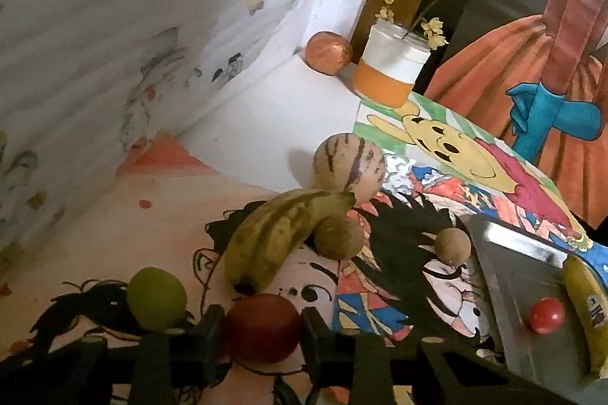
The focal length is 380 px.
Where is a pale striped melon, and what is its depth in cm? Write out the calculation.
Position in the image: (350, 165)
Opposite edges: (315, 153), (384, 179)
Span in the image = sqrt((384 - 315)^2 + (179 - 153)^2) = 74 px
Physical span ≈ 5.0 cm
Depth = focal length * physical span / span in the image = 380 * 5.0 / 74 = 25.7 cm
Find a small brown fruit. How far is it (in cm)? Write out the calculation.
Position in the image: (338, 237)
Opposite edges: (313, 240), (364, 235)
Span in the image = sqrt((364 - 313)^2 + (240 - 235)^2) = 51 px
Physical span ≈ 3.1 cm
Depth = focal length * physical span / span in the image = 380 * 3.1 / 51 = 23.1 cm
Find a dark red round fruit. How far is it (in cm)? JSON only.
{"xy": [262, 333], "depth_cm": 14.3}
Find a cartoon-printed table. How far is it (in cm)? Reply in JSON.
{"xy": [115, 249], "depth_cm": 18.0}
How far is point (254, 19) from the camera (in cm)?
24.2
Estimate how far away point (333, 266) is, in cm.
22.1
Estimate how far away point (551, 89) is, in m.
0.58
